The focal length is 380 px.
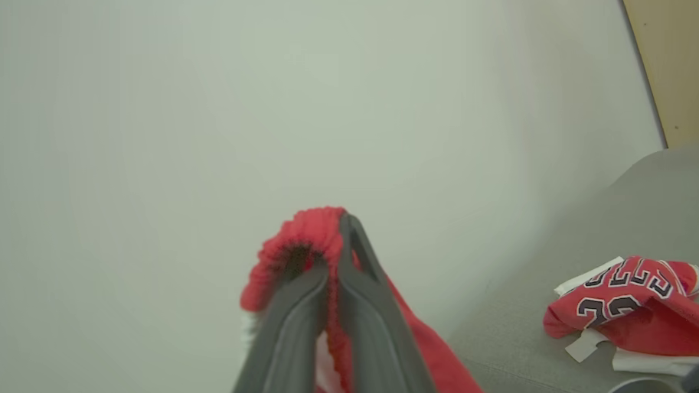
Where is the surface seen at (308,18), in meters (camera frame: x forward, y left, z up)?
(0.903, 0.098, 0.437)

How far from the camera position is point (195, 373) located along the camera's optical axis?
28.81 inches

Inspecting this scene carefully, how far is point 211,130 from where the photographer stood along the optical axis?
2.553 feet

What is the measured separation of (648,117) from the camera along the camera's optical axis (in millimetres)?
1658

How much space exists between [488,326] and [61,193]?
824mm

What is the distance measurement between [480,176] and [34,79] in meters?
1.105

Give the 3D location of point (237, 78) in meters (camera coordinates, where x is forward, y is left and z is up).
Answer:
(0.812, 0.246, 0.262)

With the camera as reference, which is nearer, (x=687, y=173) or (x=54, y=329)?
(x=54, y=329)

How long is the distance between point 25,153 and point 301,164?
1.712 feet

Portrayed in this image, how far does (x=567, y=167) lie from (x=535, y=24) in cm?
52.4

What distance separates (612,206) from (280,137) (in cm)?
85.3

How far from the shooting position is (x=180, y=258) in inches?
28.92

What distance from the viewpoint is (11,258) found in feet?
1.969

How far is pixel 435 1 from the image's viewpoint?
1.097m

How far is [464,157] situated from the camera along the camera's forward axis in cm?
111.9

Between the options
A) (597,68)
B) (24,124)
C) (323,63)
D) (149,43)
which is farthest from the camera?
(597,68)

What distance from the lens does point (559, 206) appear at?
4.357 ft

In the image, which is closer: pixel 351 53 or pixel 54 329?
pixel 54 329

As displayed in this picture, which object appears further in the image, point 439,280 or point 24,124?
point 439,280

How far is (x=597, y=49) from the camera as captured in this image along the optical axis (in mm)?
1491

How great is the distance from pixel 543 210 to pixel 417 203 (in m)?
0.546

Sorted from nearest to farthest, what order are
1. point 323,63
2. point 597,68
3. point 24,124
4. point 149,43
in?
point 24,124
point 149,43
point 323,63
point 597,68

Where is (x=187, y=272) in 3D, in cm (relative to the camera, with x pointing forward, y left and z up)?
(74.0, 32.6, -15.4)
